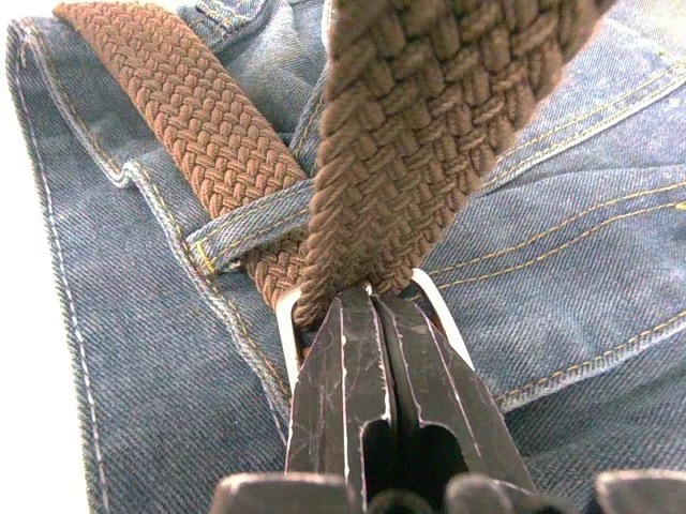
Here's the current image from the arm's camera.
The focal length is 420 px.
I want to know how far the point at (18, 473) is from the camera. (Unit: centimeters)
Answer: 9.9 cm, roughly.
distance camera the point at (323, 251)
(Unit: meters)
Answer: Maybe 0.079 m.
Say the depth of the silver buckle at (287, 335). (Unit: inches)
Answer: Estimated at 4.0 in.
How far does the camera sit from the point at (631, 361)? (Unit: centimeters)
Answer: Approximately 11.1 cm.
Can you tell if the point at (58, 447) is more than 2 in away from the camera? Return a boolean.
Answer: True
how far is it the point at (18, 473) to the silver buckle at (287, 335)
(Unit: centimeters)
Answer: I'd say 7.0 cm.
